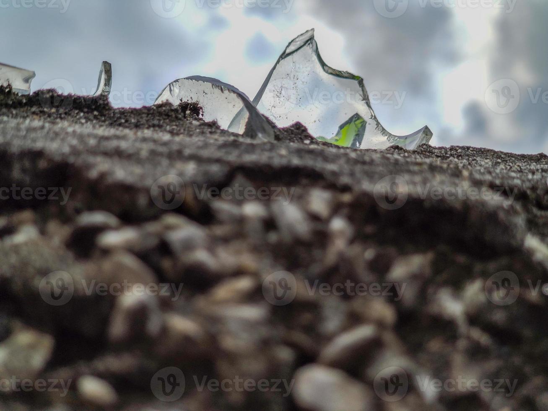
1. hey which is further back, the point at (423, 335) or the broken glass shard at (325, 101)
broken glass shard at (325, 101)
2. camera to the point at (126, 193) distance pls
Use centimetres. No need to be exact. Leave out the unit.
11
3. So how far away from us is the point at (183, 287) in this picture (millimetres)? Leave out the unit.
100
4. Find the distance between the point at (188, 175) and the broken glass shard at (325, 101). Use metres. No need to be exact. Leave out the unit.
0.11
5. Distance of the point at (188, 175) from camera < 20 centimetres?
Yes.
